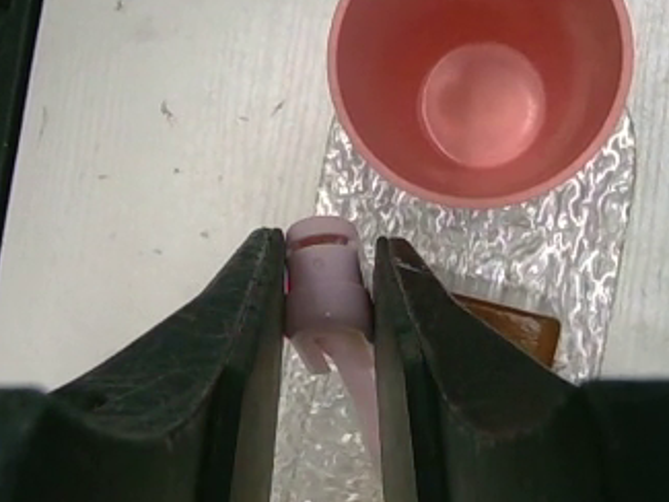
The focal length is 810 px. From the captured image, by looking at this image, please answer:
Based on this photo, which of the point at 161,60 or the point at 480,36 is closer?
the point at 480,36

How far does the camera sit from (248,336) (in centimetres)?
10.4

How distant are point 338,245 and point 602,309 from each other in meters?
0.19

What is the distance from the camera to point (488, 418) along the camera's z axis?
7.0 cm

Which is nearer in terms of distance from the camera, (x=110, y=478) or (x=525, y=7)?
(x=110, y=478)

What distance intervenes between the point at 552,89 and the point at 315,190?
10.0cm

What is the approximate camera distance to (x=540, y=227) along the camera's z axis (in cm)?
30.7

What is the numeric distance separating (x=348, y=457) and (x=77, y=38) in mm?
209

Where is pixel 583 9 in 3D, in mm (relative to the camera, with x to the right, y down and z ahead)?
(70, -68, 221)

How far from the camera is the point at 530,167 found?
0.26 meters

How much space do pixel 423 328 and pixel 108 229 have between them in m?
0.27

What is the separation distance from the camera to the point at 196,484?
0.245 ft

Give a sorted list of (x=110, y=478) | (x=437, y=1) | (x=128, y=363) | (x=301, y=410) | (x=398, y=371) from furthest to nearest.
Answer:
1. (x=301, y=410)
2. (x=437, y=1)
3. (x=398, y=371)
4. (x=128, y=363)
5. (x=110, y=478)

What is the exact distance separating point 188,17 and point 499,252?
0.16m

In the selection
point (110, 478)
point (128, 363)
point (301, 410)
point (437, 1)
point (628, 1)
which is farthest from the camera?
point (301, 410)

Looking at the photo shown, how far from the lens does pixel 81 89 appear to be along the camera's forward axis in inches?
13.57

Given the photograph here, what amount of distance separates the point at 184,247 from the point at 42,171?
7.3 cm

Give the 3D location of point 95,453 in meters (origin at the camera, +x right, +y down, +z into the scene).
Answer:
(-0.013, 0.011, 0.045)

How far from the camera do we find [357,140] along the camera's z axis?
0.689 feet

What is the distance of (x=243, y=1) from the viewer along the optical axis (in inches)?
12.94

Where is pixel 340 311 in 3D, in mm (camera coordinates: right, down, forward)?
(1, 10, 136)

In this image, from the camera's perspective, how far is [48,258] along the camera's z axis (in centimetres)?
35.1

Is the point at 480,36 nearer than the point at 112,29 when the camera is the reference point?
Yes
